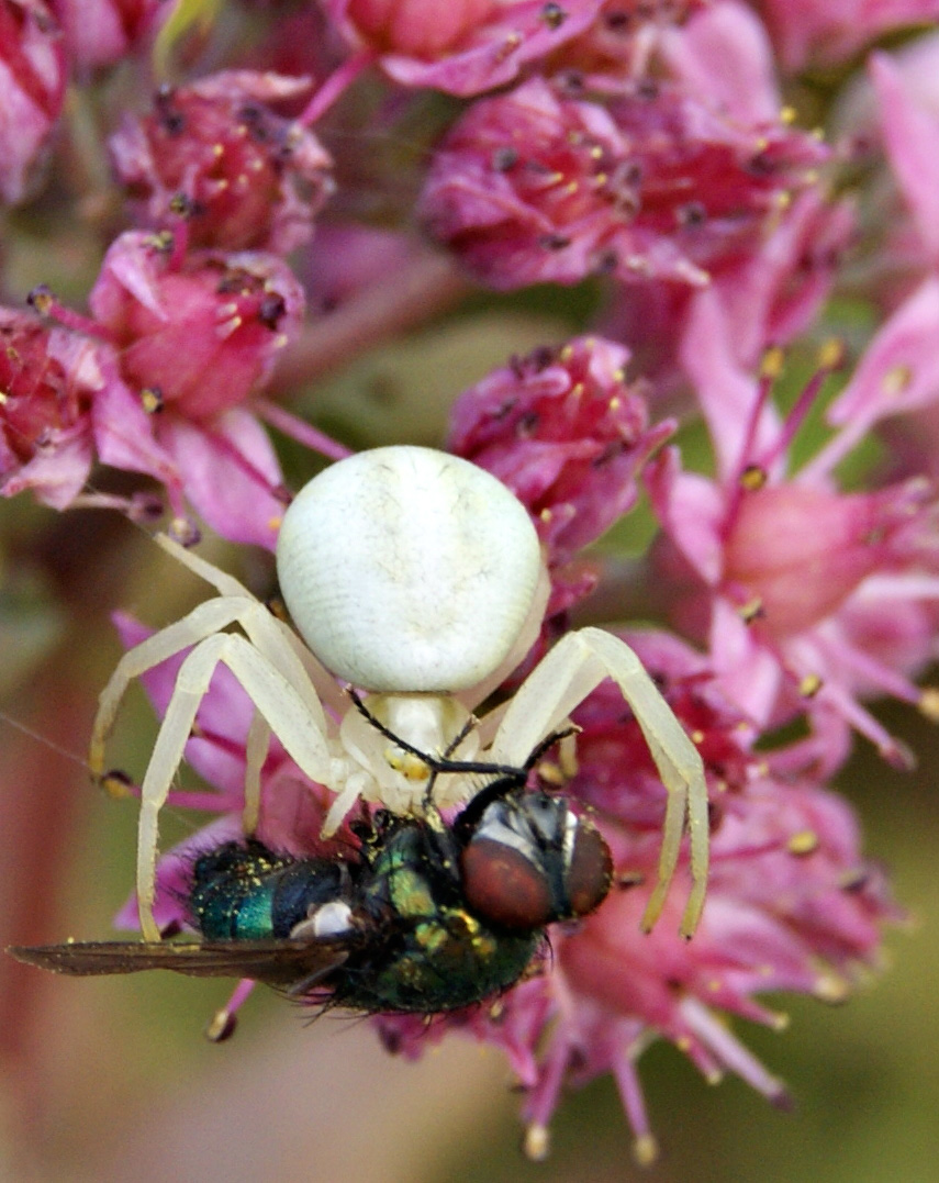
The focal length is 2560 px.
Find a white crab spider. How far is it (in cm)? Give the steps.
Pixel: (403, 642)
Opposite edges: (129, 650), (659, 693)
Size in the image = sqrt((659 - 129)**2 + (693 - 650)**2) = 532 px
Real size ~ 1.1 cm
Distance = focal length * real size / size in the image = 2560 * 1.1 / 532 = 5.3 cm
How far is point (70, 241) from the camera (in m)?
0.060
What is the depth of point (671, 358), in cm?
6.3
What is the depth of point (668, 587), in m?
0.062
